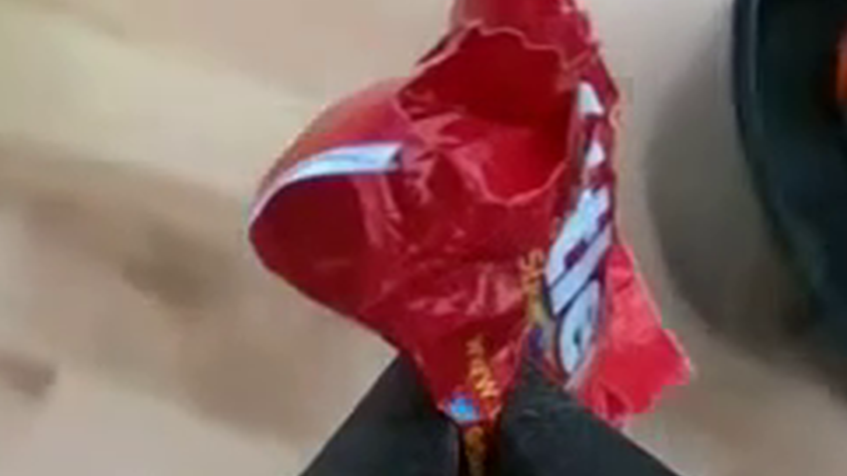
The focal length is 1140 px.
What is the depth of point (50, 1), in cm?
31.1
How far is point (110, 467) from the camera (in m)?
0.291
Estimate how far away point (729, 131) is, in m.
0.310
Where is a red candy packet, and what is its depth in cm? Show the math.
Pixel: (432, 218)
Edges: (261, 191), (618, 107)
Size in pixels = sqrt((618 - 261)**2 + (191 - 107)**2) = 367 px
True size ~ 3.4 cm
Depth = focal length * true size / size in pixels = 1140 * 3.4 / 367 = 10.6 cm
